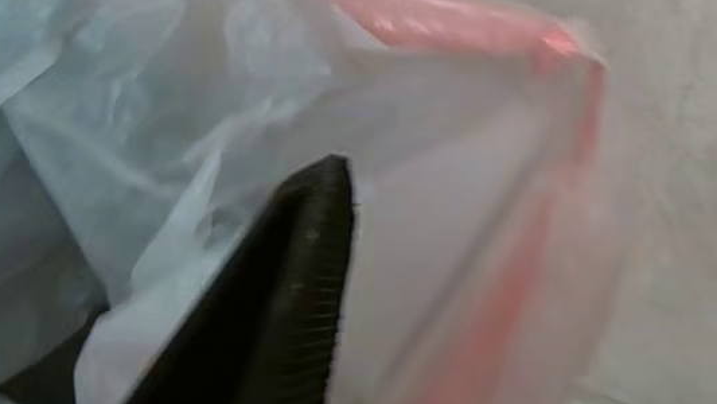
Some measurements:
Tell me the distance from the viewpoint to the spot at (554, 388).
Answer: Roughly 0.439 m.
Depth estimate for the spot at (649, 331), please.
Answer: I'd say 0.432 m.
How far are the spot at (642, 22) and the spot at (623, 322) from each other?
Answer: The distance is about 0.153 m.
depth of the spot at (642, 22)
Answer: Close to 0.395 m.
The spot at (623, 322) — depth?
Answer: Estimated at 0.431 m.
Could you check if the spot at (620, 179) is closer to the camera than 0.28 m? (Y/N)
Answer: N
